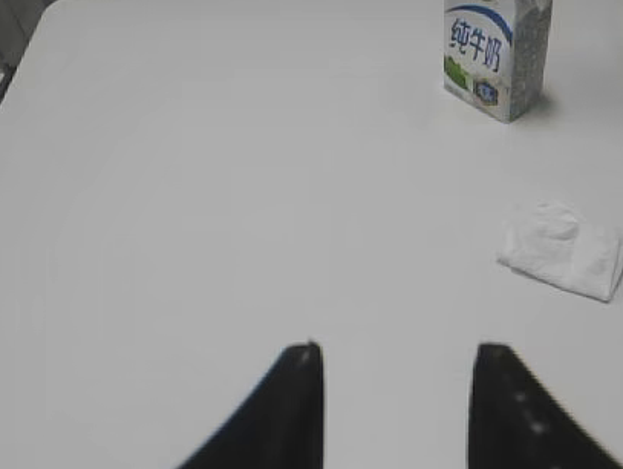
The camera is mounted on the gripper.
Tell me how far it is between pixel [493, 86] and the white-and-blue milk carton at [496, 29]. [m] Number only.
0.041
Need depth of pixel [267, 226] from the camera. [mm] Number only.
462
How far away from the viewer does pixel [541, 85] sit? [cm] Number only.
49.6
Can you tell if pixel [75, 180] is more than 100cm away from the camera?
nope
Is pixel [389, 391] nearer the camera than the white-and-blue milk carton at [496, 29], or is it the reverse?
pixel [389, 391]
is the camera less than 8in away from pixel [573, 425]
yep
